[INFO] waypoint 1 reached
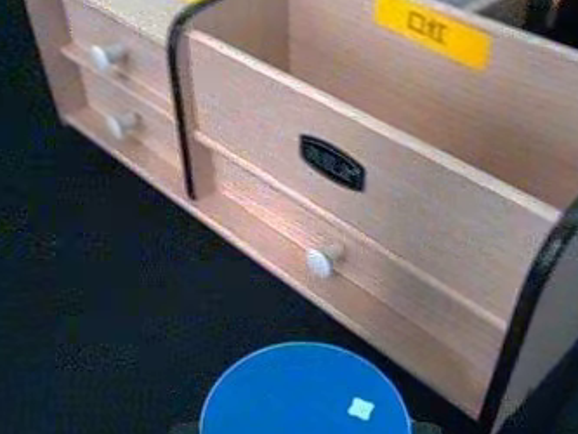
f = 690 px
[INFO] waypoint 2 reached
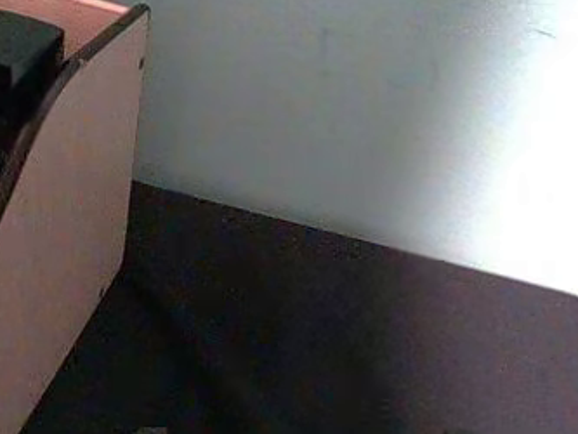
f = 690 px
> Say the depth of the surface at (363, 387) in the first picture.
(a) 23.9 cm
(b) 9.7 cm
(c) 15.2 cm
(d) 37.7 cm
c
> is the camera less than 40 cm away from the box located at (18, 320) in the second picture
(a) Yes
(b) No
a
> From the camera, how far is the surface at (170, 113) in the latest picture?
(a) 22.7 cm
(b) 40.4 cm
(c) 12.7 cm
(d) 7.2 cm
b
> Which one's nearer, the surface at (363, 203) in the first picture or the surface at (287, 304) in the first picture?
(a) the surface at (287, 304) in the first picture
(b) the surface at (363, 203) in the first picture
b
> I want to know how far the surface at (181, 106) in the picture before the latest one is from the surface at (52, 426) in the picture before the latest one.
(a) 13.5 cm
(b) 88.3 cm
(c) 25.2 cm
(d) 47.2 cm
a
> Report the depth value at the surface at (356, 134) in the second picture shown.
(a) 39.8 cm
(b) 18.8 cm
a
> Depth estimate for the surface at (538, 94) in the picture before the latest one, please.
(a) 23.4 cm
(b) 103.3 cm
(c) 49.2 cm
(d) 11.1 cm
a
